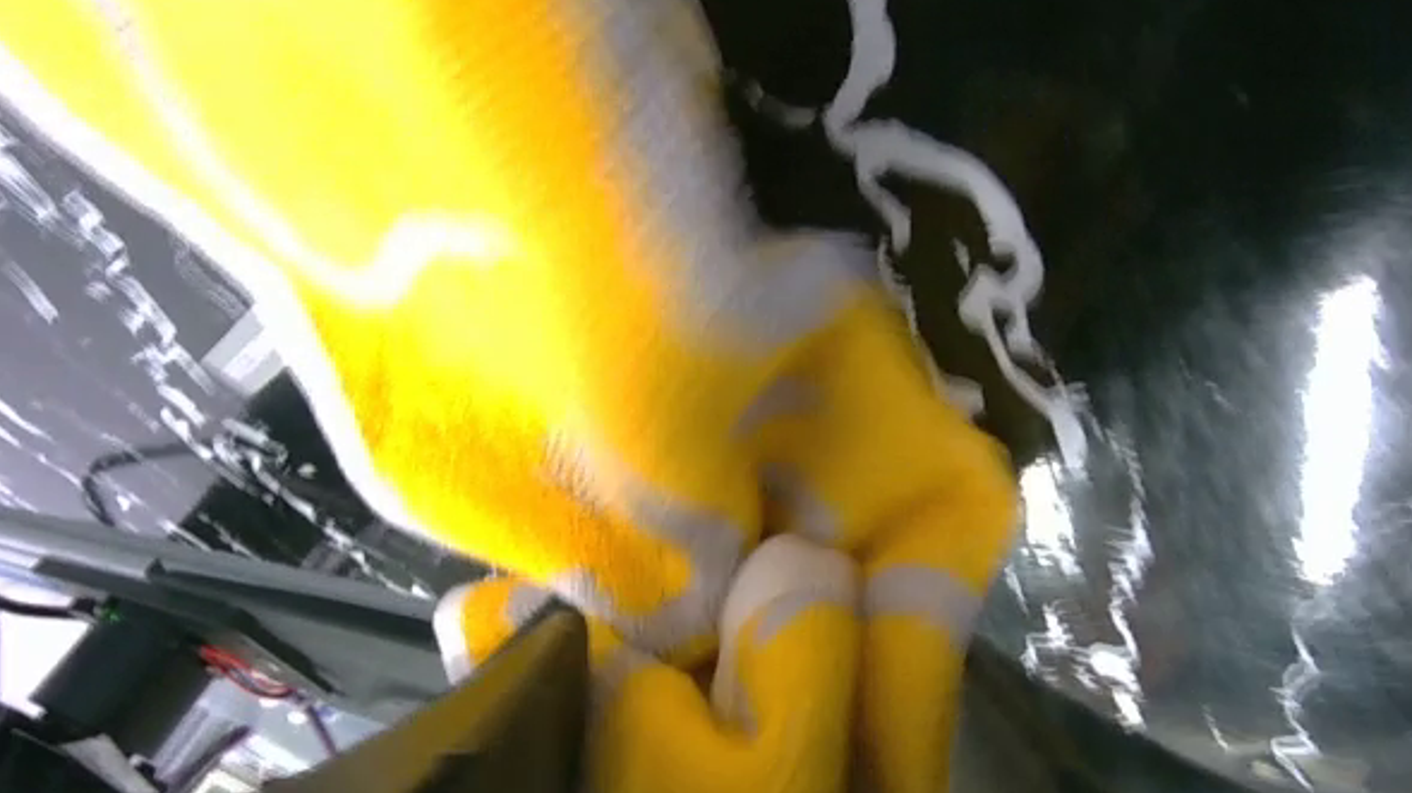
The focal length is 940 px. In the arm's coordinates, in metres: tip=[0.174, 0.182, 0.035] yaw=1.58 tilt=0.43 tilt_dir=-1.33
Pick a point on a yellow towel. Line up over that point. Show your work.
Yellow towel: at (439, 135)
Going straight down, the gripper lands at: (819, 504)
Offset right in the picture ≈ -0.037 m
Offset up in the picture ≈ 0.075 m
Picture right, in the arm's axes = (cos(yaw), sin(yaw)) = (cos(1.58), sin(1.58)) = (-0.009, 1.000)
Picture up, in the arm's axes = (-sin(yaw), cos(yaw)) = (-1.000, -0.009)
Move = offset right × picture right + offset up × picture up = -0.037 × (-0.009, 1.000) + 0.075 × (-1.000, -0.009) = (-0.075, -0.038) m
Goal = tip + move = (0.174, 0.182) + (-0.075, -0.038) = (0.099, 0.144) m
Length of the move = √((-0.075)² + (-0.038)²) = 0.084 m
Lined up already (within 0.02 m)? 0.084 ≥ 0.02, so no
